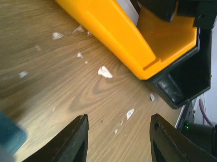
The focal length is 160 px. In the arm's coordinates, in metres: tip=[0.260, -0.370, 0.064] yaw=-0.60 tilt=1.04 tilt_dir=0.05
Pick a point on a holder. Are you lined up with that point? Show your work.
Holder: at (1, 133)
Going straight down, the gripper lands at: (65, 115)
Offset right in the image ≈ -0.044 m
Offset up in the image ≈ -0.002 m
Image right, in the arm's axes = (cos(yaw), sin(yaw)) = (cos(-0.60), sin(-0.60)) = (0.825, -0.565)
Image up, in the arm's axes = (-sin(yaw), cos(yaw)) = (0.565, 0.825)
Move = offset right * image right + offset up * image up = -0.044 * (0.825, -0.565) + (-0.002) * (0.565, 0.825) = (-0.037, 0.023) m
New position = tip + move = (0.260, -0.370) + (-0.037, 0.023) = (0.223, -0.347) m
Length of the move = sqrt((-0.037)^2 + 0.023^2) = 0.044 m
Lined up (within 0.02 m)? 0.044 >= 0.02, so no
